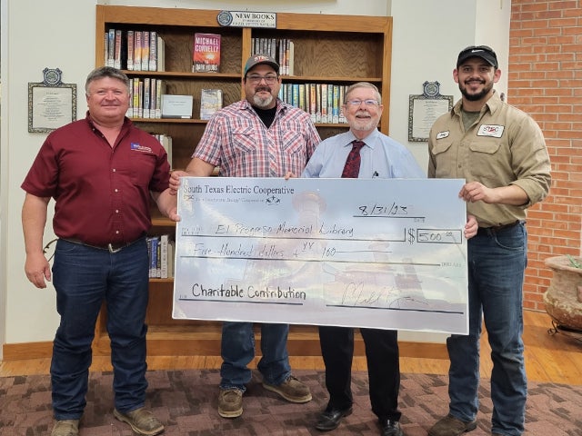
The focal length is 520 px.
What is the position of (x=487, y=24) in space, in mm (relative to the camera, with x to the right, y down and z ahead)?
(1494, -1466, 3955)

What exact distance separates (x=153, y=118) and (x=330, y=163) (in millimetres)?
1647

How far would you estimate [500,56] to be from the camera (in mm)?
4465

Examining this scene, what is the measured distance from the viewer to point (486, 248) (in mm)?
2182

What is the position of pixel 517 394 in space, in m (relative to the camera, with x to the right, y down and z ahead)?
(0.97, 0.75, 2.22)

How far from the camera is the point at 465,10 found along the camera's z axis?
3334mm

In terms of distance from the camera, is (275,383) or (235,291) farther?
(275,383)

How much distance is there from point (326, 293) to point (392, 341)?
1.21 feet

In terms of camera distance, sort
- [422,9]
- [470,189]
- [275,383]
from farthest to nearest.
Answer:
[422,9] > [275,383] > [470,189]

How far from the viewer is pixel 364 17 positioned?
11.2 feet

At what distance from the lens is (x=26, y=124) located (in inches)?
126

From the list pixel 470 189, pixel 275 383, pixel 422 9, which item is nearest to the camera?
pixel 470 189

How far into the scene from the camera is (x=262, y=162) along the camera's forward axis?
2.54 m

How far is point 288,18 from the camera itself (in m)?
3.42

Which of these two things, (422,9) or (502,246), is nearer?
(502,246)

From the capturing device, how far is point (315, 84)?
140 inches

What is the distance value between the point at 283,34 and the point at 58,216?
2.16 metres

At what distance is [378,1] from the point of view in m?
3.58

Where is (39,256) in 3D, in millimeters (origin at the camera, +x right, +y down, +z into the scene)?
(-1061, 163, 2199)

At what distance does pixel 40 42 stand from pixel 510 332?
10.0 ft

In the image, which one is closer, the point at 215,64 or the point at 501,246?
the point at 501,246

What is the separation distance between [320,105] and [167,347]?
6.35ft

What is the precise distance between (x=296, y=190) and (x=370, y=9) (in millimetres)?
2007
